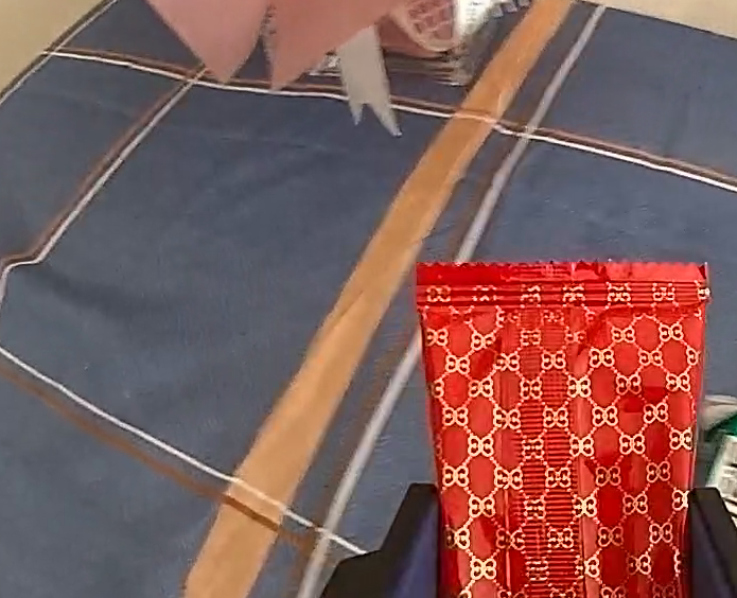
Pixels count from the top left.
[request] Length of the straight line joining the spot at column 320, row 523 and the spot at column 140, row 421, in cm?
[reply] roughly 9.7 centimetres
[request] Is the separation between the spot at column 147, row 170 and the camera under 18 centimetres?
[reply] No
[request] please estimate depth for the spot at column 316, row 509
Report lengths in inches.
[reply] The spot at column 316, row 509 sits about 9.3 inches away.
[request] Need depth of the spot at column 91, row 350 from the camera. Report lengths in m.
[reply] Maybe 0.301 metres.
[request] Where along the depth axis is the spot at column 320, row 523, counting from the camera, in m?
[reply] 0.232 metres or so.
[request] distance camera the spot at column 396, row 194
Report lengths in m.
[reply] It's roughly 0.322 metres from the lens.
